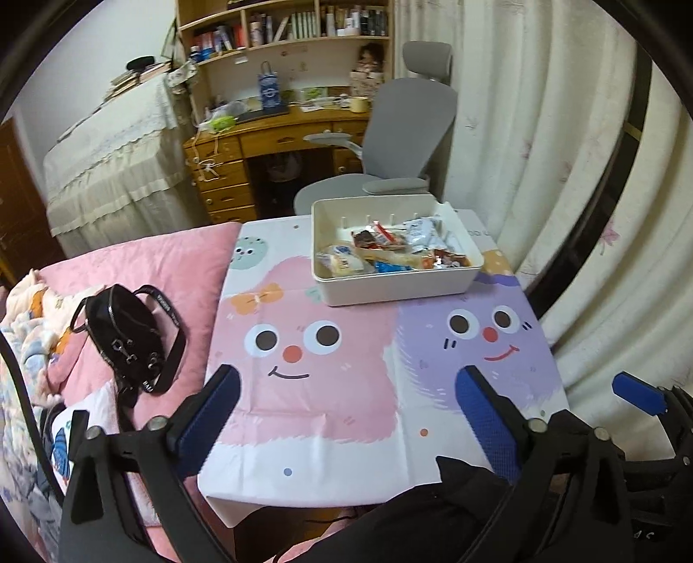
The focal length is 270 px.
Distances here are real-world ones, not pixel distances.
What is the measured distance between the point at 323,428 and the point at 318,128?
129.9cm

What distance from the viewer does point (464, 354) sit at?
426 mm

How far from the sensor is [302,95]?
1.39 metres

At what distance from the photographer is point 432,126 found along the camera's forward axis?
2.472 ft

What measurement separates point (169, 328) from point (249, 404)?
427 mm

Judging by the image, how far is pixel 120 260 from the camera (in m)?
0.81

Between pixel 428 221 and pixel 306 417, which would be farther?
pixel 428 221

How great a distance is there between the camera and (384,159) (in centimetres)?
99.3

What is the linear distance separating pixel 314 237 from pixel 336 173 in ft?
3.39

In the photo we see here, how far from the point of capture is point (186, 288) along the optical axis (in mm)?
710

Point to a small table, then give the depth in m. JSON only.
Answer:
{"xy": [303, 485], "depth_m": 0.309}

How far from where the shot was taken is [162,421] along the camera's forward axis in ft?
0.22

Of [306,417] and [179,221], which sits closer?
[306,417]

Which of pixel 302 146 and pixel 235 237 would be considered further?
pixel 302 146

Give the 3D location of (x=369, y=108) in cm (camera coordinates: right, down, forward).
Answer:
(12.5, -97.1, 114.7)

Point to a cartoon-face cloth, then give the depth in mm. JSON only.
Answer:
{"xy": [329, 390], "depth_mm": 402}

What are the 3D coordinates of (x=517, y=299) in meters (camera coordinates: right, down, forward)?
(0.372, 0.011, 0.492)

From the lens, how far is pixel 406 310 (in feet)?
1.61

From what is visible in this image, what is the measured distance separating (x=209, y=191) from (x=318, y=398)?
56.70 inches
